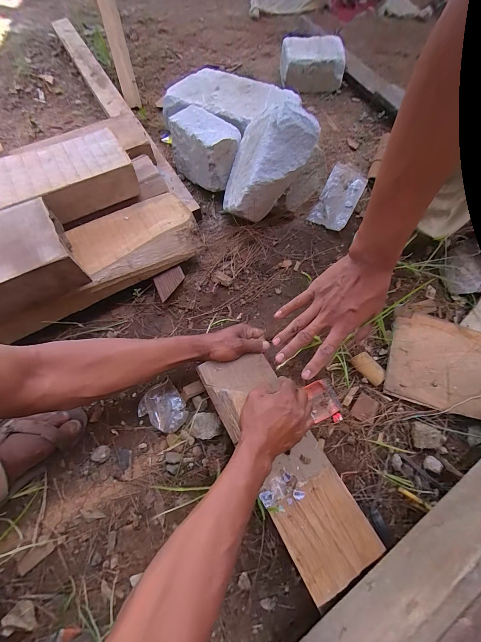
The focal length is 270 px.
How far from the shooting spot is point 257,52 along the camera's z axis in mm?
1018

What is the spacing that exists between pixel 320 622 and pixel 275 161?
0.72 metres

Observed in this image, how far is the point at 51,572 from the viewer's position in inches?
16.78

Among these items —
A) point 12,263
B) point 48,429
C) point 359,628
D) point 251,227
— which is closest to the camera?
point 359,628

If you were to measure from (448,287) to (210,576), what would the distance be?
719mm

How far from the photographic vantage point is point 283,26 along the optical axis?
3.320 ft

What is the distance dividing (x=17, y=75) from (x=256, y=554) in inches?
58.01

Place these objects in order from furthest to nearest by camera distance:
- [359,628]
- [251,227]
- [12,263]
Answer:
[251,227] → [12,263] → [359,628]

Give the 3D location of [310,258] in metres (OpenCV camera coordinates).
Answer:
(0.165, -0.146, 0.640)

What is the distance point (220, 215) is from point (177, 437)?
0.53m

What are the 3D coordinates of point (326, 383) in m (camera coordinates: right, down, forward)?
(0.176, 0.129, 0.558)

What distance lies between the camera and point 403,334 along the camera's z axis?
577 millimetres

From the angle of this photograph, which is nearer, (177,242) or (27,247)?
(27,247)

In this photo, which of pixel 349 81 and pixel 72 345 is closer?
pixel 72 345

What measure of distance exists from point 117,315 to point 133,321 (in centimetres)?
3.7

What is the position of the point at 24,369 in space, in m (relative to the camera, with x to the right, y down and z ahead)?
(-0.245, 0.055, 0.309)

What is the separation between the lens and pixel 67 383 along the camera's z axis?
1.139ft

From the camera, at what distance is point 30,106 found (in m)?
0.85

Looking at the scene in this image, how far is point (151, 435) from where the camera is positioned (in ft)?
1.71

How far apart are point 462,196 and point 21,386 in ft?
2.72

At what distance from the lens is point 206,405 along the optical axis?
533 millimetres

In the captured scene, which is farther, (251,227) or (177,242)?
(251,227)

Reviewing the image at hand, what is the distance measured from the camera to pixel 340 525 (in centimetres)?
39.3
